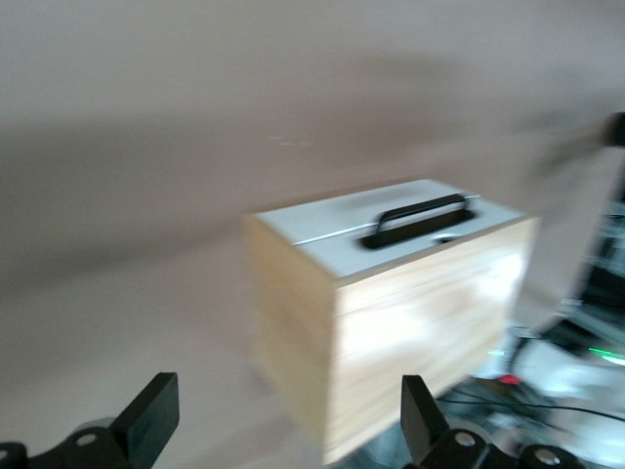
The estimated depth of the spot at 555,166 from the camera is 971 mm.
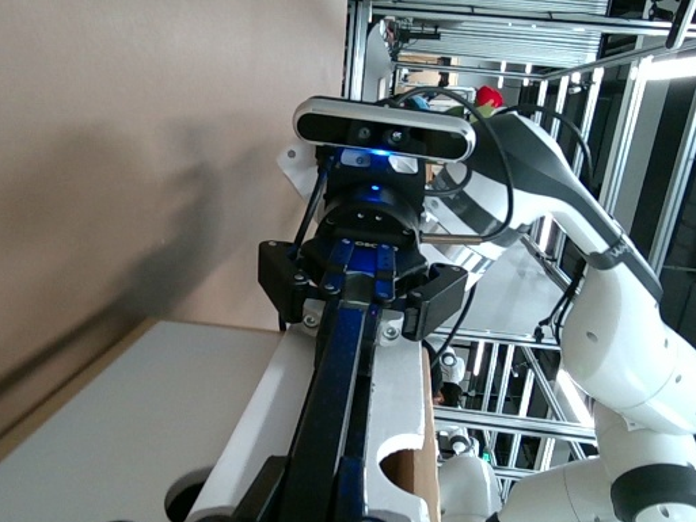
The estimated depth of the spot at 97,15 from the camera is 299 mm.
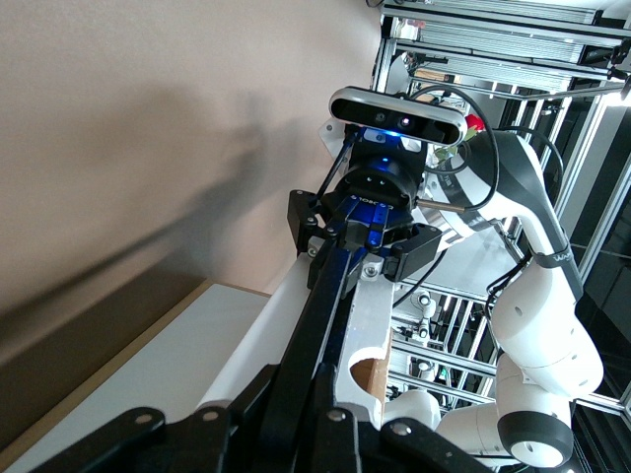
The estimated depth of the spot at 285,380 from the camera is 142 mm.
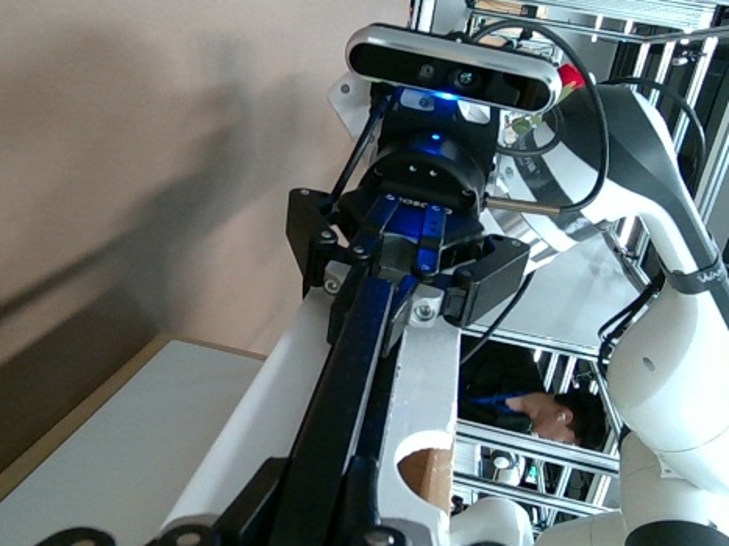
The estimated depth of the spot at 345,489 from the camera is 143 mm.
